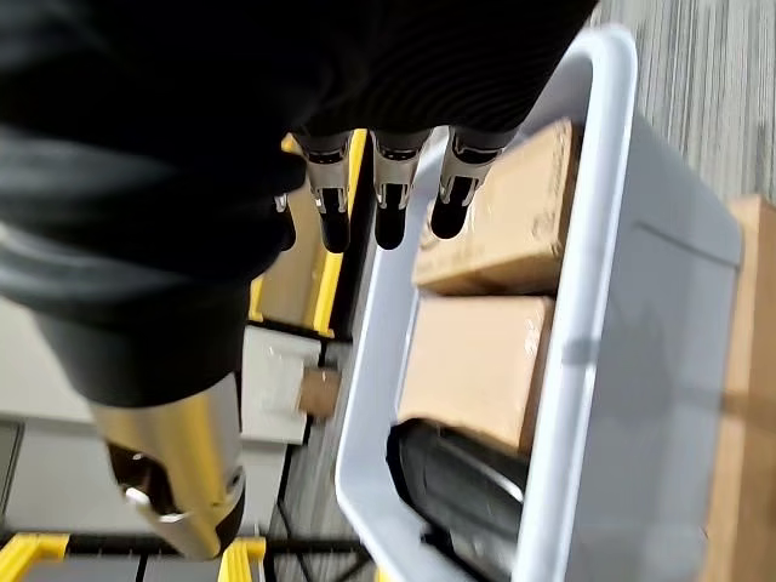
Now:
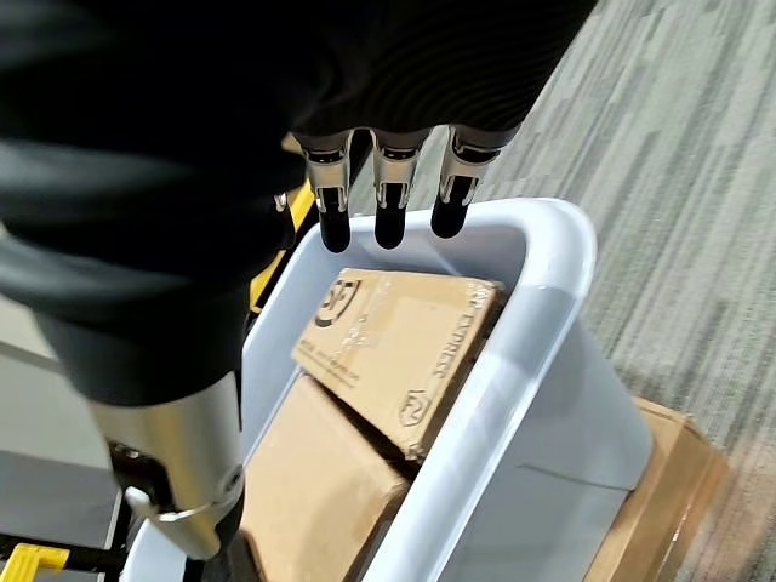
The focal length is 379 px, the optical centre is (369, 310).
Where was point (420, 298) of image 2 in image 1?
[513, 167]
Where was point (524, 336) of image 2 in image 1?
[611, 95]
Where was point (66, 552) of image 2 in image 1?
[263, 541]
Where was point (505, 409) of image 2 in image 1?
[616, 140]
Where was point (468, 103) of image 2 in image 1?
on the gripper
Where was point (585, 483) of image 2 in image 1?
[694, 251]
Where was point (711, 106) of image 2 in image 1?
out of view
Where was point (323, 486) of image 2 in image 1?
[481, 346]
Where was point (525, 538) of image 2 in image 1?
[662, 294]
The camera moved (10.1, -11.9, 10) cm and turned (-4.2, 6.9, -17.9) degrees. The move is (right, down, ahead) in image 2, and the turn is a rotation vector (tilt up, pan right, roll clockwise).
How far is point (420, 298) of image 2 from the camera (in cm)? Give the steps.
Same point in image 1: (513, 167)
Lens distortion: small
Without the rotation = (513, 167) rotated by (4.2, -6.9, 17.9) degrees = (506, 186)
Disparity in y = 186 - 298 = -112 px
Pixels from centre = 186 - 310 = -124 px
Depth = (focal length * move down - pixels from centre * move ahead) / disparity = (379 * (-11.9) - (-124) * 10) / (-112) = (-4510.1 - (-1240)) / (-112) = -3270.1 / (-112) = 29.2 cm
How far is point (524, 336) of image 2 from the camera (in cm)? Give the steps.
Same point in image 1: (611, 95)
Lens distortion: small
Without the rotation = (611, 95) rotated by (4.2, -6.9, 17.9) degrees = (613, 151)
Disparity in y = 151 - 336 = -185 px
Pixels from centre = 151 - 310 = -159 px
Depth = (focal length * move down - pixels from centre * move ahead) / disparity = (379 * (-11.9) - (-159) * 10) / (-185) = (-4510.1 - (-1590)) / (-185) = -2920.1 / (-185) = 15.8 cm
